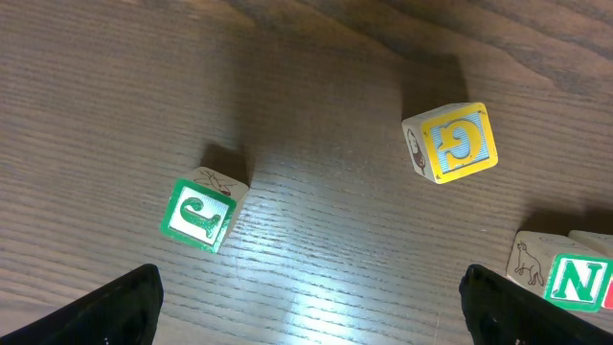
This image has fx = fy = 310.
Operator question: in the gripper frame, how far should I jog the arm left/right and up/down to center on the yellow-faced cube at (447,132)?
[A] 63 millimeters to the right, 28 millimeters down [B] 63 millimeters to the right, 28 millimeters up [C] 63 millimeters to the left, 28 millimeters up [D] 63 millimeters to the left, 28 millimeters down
[B] 63 millimeters to the right, 28 millimeters up
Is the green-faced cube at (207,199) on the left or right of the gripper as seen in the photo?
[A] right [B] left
[B] left
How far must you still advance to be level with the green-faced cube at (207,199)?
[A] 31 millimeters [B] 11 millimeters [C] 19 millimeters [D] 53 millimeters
[D] 53 millimeters
